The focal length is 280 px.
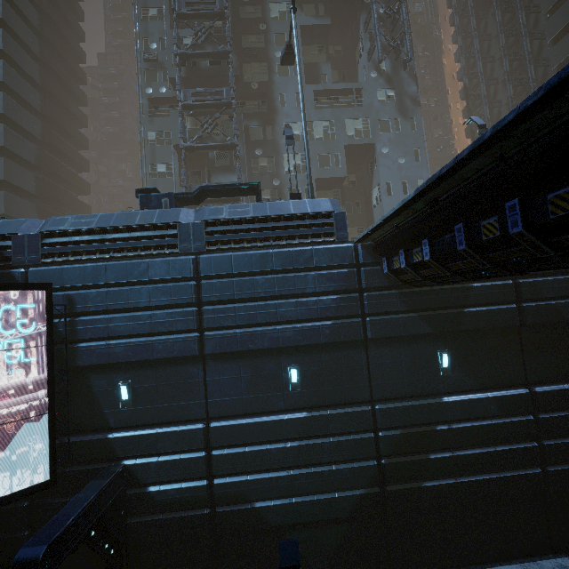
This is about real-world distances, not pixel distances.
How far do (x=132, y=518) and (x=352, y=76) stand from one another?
39.3 metres

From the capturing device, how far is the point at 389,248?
9.49m

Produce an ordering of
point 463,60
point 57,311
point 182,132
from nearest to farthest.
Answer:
point 57,311 → point 182,132 → point 463,60

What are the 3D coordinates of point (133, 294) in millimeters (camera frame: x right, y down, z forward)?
(-5396, 366, 10188)

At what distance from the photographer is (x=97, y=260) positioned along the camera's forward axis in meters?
11.0

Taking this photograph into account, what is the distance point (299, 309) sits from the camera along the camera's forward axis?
34.2ft

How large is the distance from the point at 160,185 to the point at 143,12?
1673 centimetres

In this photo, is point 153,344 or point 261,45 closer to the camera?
point 153,344

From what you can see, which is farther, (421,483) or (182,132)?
(182,132)

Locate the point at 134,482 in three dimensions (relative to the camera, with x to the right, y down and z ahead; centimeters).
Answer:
(-510, 673, 968)

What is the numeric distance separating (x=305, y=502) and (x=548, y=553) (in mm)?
9193

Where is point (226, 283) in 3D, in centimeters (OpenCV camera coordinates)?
(-212, -5, 1037)

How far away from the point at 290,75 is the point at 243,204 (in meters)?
22.1

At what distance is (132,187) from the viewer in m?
54.8

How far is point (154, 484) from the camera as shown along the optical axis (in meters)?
9.86

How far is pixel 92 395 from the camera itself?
33.0ft

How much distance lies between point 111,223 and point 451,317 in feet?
43.7

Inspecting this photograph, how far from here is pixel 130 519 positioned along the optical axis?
9625 millimetres

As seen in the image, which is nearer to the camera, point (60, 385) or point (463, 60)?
point (60, 385)

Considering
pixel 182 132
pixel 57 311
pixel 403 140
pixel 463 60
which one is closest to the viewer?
pixel 57 311

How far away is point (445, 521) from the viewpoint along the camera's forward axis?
10.2 meters

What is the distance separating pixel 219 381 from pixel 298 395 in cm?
291

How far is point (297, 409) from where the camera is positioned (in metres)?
10.5
